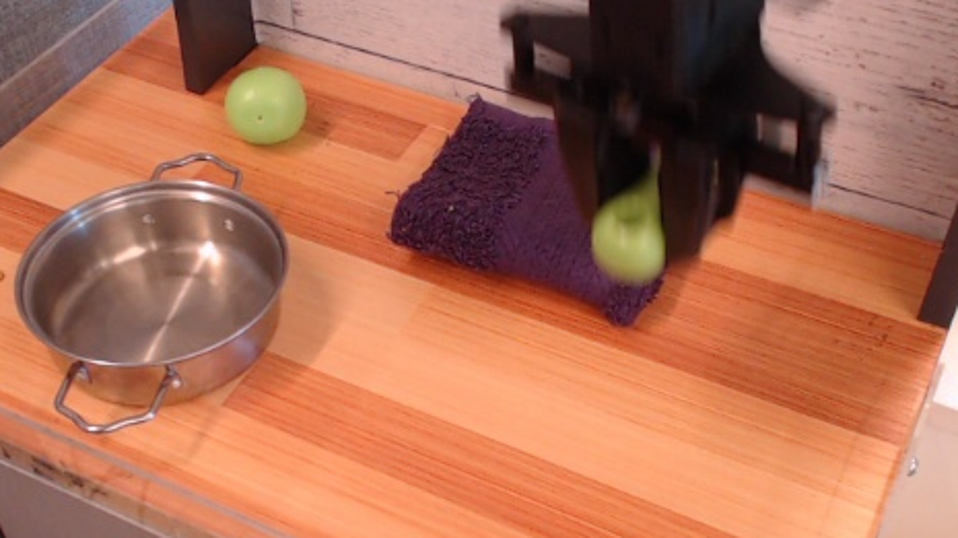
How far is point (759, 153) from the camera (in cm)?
34.3
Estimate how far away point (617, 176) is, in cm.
38.6
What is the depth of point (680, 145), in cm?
34.9
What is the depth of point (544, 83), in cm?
37.5
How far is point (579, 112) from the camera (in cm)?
36.0
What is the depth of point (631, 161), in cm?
39.0
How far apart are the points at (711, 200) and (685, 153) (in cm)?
1.7
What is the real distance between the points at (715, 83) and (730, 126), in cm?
1.3
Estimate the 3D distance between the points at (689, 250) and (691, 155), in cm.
3.8
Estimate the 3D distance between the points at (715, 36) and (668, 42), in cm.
2.1
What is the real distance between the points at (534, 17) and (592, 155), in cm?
4.4
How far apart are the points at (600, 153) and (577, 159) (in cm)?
0.7
